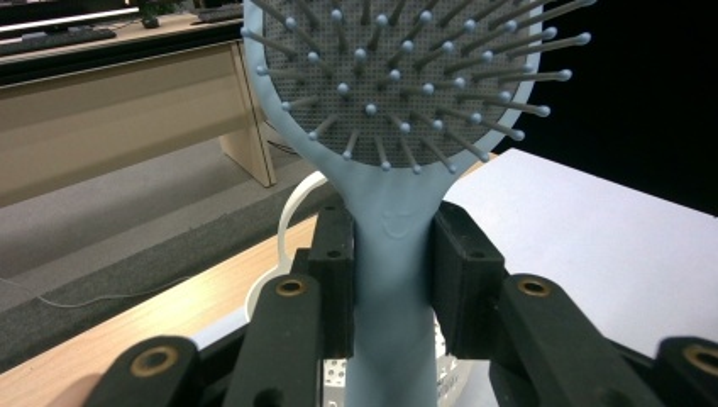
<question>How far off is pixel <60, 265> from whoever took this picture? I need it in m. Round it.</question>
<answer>1.4 metres.</answer>
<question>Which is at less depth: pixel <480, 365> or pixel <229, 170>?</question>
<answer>Pixel <480, 365>.</answer>
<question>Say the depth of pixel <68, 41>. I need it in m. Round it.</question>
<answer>1.2 metres.</answer>
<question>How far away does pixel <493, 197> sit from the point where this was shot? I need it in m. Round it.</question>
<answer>0.5 metres.</answer>
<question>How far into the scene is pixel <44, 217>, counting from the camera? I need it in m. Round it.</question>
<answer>1.7 metres.</answer>
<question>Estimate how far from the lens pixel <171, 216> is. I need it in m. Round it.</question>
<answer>1.7 metres.</answer>
